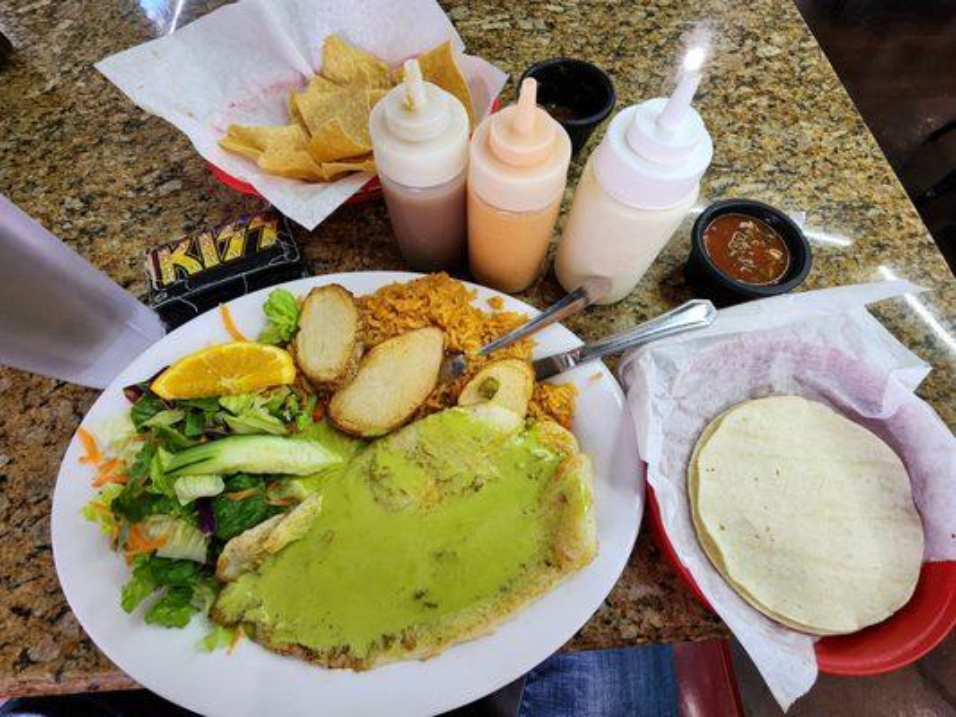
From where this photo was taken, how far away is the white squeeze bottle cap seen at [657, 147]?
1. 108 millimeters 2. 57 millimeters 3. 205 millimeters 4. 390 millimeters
4.
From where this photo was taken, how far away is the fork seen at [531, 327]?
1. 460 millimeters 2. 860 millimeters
1.
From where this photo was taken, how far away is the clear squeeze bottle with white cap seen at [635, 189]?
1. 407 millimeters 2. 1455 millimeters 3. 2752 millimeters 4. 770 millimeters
1.
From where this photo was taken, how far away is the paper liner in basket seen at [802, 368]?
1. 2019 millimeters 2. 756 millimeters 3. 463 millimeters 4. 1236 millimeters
3.
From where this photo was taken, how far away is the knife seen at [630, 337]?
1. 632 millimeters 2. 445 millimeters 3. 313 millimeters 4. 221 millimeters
2.
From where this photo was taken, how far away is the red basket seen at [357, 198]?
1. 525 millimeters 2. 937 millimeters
1.
